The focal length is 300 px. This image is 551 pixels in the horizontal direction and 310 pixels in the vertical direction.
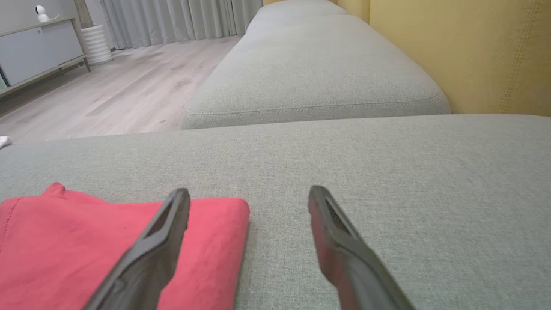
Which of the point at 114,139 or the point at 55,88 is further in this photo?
the point at 55,88

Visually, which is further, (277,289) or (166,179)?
(166,179)

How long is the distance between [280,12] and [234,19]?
196.8cm

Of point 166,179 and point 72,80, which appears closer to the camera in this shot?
point 166,179

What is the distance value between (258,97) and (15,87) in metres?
2.282

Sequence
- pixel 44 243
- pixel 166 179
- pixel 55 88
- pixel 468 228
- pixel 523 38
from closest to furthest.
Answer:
pixel 44 243, pixel 468 228, pixel 166 179, pixel 523 38, pixel 55 88

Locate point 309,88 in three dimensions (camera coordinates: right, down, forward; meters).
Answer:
(0.067, -0.134, 0.620)

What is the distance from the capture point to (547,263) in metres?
0.202

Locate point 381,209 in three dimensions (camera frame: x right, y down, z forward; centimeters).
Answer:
(8.7, 4.6, 25.1)

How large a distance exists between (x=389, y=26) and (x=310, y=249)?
112.6cm

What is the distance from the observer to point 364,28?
3.570ft

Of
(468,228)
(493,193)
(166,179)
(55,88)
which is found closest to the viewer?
(468,228)

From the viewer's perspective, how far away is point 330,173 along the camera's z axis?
0.981 ft

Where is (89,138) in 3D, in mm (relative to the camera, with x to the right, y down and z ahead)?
(-311, -29, 467)

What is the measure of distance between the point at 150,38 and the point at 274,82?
144.09 inches

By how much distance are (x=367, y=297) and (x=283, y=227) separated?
0.173 metres

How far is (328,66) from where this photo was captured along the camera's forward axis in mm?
688

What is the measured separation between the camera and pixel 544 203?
0.252m

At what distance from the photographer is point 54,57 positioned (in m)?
2.313

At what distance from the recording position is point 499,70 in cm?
53.2

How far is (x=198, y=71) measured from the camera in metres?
2.276

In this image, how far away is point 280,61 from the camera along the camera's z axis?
29.77 inches

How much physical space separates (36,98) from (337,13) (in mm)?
2305
